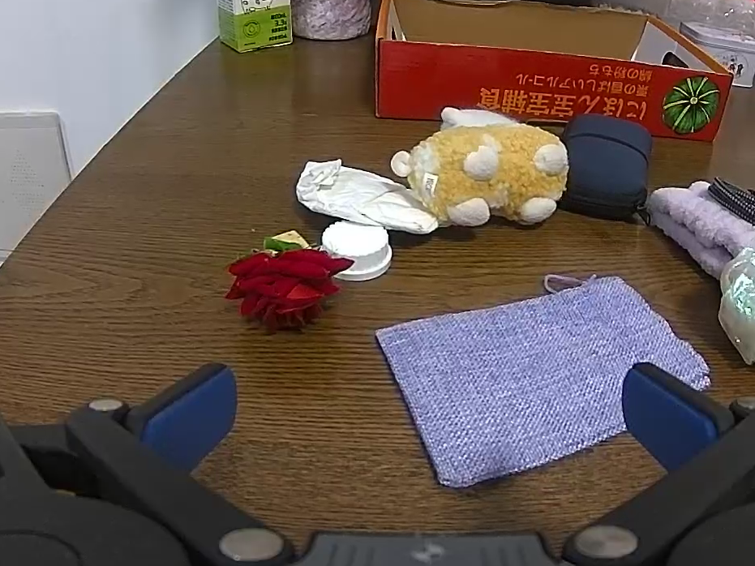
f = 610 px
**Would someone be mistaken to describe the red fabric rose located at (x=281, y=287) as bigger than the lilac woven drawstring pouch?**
yes

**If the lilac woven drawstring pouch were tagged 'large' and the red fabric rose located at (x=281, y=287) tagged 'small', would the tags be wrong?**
no

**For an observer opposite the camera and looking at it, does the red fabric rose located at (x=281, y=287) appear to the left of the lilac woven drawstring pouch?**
no

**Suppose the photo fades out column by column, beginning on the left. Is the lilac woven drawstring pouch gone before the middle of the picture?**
no

